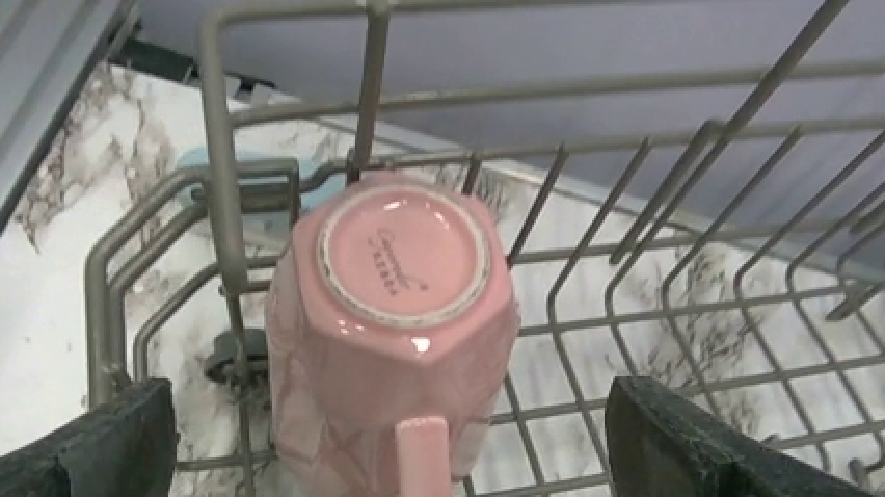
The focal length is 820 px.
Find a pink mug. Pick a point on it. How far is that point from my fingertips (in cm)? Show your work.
Where the fingertips would meet: at (392, 391), depth: about 14.9 cm
Pink mug: at (391, 312), depth: about 21.3 cm
Forward = object depth - fingertip depth = 21.3 - 14.9 = 6.4 cm
Right of the fingertips: about -0.3 cm
Down from the fingertips: about -1.3 cm
Total distance = sqrt(forward^2 + right^2 + down^2) = sqrt(6.4^2 + (-0.3)^2 + (-1.3)^2) = 6.5 cm
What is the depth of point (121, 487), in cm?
12.0
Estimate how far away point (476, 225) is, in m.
0.23
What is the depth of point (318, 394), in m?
0.23
